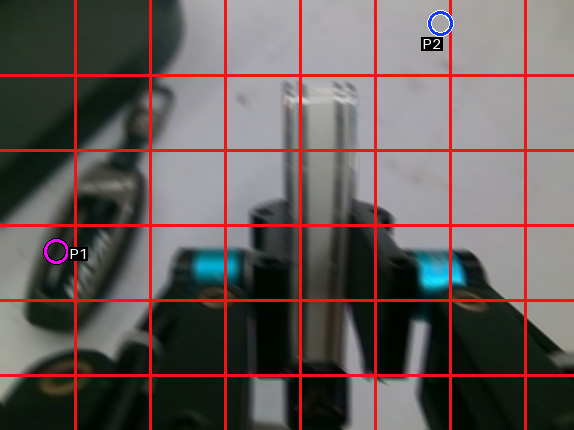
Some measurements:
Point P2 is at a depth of 30 centimeters.
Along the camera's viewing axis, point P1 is 19 centimeters out.
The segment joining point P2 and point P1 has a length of 30 centimeters.
